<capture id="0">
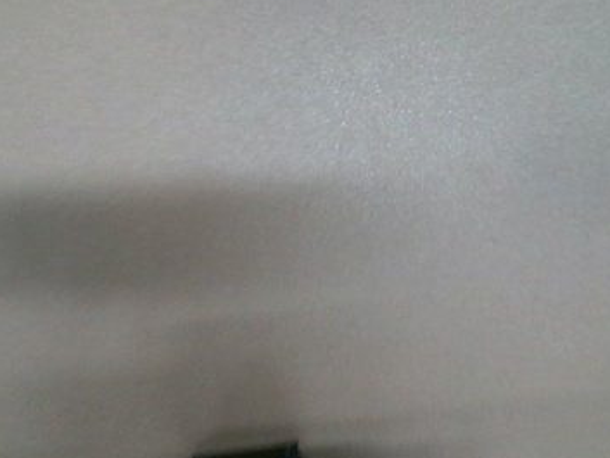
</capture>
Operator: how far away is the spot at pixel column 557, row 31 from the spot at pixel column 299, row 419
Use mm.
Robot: 125 millimetres.
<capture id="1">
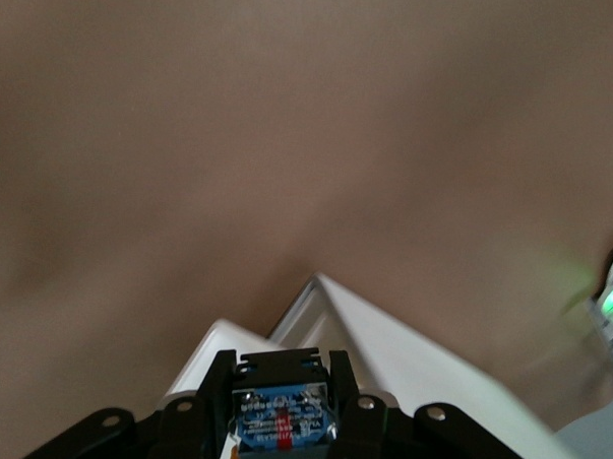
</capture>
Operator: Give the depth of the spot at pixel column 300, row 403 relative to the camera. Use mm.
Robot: 137 millimetres.
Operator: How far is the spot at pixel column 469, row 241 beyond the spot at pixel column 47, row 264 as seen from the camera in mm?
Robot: 90 millimetres.
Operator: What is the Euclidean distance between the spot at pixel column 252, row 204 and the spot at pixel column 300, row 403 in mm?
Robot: 336 millimetres.
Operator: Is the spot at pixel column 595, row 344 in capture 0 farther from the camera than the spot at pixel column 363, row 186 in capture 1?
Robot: No.
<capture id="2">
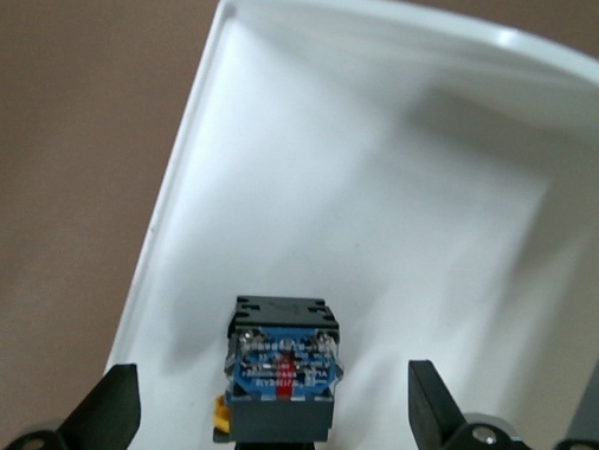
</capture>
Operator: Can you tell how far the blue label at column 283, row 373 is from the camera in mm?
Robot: 147 millimetres.
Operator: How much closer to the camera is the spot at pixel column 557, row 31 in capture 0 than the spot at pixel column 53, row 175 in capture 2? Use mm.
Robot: 171 millimetres.
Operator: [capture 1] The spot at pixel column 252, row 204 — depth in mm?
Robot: 455 millimetres.
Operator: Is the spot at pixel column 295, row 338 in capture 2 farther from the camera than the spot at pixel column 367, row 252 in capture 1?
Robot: No.
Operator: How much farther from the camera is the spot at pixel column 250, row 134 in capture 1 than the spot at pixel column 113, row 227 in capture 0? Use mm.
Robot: 255 millimetres.
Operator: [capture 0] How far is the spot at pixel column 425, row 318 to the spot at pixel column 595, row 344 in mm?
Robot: 50 millimetres.
